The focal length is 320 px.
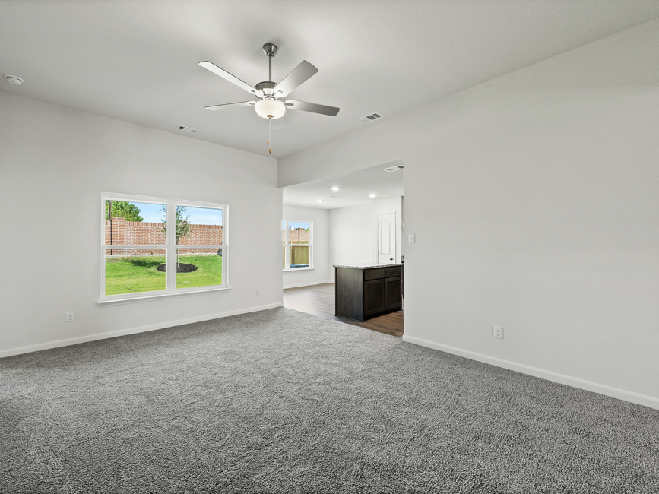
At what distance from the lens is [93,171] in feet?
12.8

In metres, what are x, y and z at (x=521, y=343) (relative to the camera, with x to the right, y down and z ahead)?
(1.78, 0.89, 2.91)

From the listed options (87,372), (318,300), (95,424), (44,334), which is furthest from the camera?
(318,300)

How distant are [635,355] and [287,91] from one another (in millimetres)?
3324

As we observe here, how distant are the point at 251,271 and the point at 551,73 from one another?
4699 mm

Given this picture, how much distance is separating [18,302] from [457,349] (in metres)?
4.75

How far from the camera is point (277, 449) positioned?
1.80 meters

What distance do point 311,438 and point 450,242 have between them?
94.1 inches

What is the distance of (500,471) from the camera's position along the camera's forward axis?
5.31 feet

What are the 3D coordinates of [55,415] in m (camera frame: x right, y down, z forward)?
(-1.87, 1.15, 2.17)

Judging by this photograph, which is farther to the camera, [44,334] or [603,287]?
[44,334]

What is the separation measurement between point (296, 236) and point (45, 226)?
6298 mm

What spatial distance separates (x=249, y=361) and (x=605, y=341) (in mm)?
3088

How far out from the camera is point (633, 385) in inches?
93.1

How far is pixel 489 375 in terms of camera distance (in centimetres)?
284

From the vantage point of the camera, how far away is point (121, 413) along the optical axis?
2201 mm

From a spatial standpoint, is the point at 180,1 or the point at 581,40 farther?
the point at 581,40

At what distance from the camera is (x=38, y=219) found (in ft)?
11.6

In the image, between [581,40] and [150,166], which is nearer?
[581,40]

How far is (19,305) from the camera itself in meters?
3.43

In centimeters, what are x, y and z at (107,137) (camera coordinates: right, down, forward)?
(-279, -138, 399)

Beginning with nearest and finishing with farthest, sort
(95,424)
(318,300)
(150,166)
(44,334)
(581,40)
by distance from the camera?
(95,424)
(581,40)
(44,334)
(150,166)
(318,300)

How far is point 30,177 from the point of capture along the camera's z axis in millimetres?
3477
